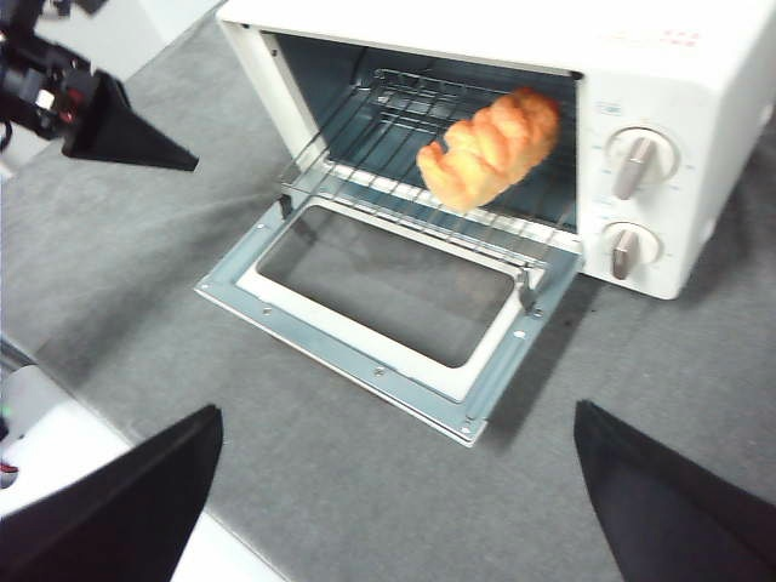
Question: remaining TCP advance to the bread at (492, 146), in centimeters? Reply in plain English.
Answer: In the pointing direction, the distance still to close between the jaws and the bread at (492, 146) is 28.0cm.

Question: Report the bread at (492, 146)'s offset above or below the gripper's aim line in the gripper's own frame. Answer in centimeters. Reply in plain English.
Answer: For the arm to point straight at the bread at (492, 146), its up/down shift in gripper coordinates is 2.8cm up.

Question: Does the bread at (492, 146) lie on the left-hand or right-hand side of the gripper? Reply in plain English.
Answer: Relative to the end effector, the bread at (492, 146) falls on the right.

